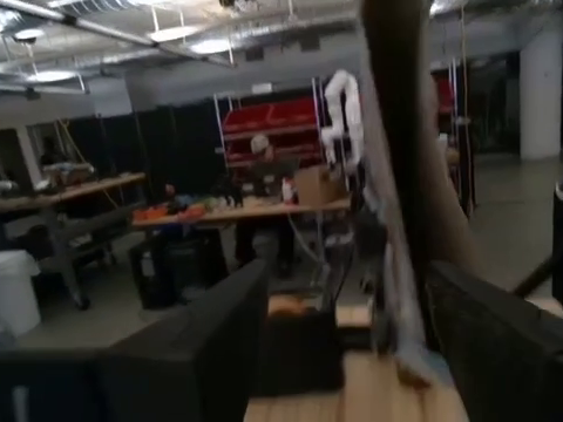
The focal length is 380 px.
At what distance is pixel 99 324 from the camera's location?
307.8cm

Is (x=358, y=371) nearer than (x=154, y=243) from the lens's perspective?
Yes

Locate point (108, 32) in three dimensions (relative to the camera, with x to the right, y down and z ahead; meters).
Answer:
(-1.608, -1.676, 3.730)

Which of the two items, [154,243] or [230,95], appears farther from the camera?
[230,95]

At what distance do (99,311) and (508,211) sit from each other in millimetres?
4090

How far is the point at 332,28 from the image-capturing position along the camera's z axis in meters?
4.448

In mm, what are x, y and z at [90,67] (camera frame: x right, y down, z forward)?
(-2361, -1793, 4989)

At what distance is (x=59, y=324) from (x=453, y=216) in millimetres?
3686

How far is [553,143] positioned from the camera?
14.671 ft

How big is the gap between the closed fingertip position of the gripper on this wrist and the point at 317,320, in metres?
0.569

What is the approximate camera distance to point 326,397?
0.661m

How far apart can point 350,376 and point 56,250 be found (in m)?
3.451

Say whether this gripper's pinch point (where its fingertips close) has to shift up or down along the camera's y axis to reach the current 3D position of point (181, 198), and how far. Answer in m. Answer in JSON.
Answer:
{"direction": "up", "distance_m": 0.128}

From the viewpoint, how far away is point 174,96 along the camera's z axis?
494.0 centimetres

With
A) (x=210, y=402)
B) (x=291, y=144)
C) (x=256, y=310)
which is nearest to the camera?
(x=210, y=402)

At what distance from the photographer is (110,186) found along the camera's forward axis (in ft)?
12.183

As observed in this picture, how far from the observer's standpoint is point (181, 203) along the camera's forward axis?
3384mm

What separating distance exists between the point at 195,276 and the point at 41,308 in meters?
1.608

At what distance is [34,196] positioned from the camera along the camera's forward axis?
3.385 meters

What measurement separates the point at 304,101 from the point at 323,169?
1.704m

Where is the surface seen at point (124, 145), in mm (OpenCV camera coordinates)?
(-1774, -744, 4540)

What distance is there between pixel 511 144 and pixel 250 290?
217.94 inches

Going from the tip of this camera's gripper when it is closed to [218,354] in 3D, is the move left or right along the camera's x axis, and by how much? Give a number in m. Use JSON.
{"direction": "left", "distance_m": 0.032}

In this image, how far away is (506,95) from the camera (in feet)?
14.823

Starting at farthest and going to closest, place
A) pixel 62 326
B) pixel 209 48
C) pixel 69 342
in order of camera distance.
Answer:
pixel 209 48 → pixel 62 326 → pixel 69 342

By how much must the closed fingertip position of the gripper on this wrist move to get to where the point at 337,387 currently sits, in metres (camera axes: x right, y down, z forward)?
(0.079, 0.298, 0.565)

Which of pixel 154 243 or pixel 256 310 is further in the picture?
pixel 154 243
